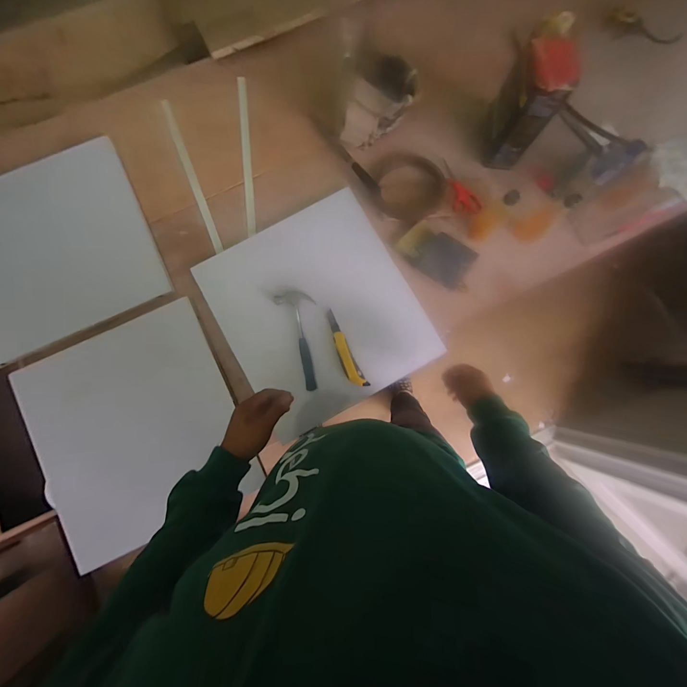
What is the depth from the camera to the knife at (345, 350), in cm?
77.1
